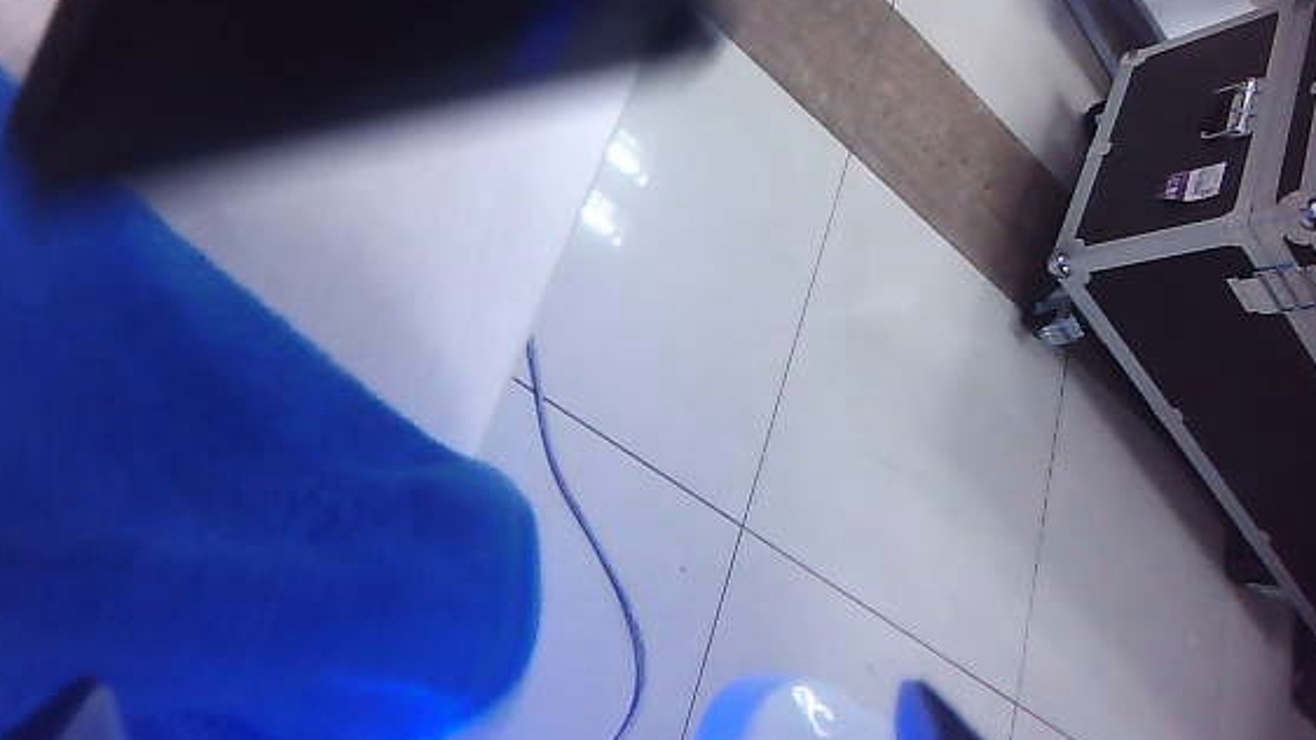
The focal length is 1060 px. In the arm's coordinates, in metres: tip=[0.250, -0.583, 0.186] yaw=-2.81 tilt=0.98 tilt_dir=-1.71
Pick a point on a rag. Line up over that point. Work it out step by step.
Rag: pixel (136, 497)
Going straight down, the gripper lands at: (169, 657)
Error right in the image ≈ -0.010 m
Error up in the image ≈ 0.027 m
Image right, in the arm's axes = (cos(yaw), sin(yaw)) = (cos(-2.81), sin(-2.81)) = (-0.946, -0.326)
Image up, in the arm's axes = (-sin(yaw), cos(yaw)) = (0.326, -0.946)
Move = error right · image right + error up · image up = -0.010 · (-0.946, -0.326) + 0.027 · (0.326, -0.946) = (0.018, -0.022) m
New position = tip + move = (0.250, -0.583) + (0.018, -0.022) = (0.268, -0.605) m
Length of the move = √(0.018² + (-0.022)²) = 0.028 m
Lined up already (within 0.02 m)? 0.028 ≥ 0.02, so no
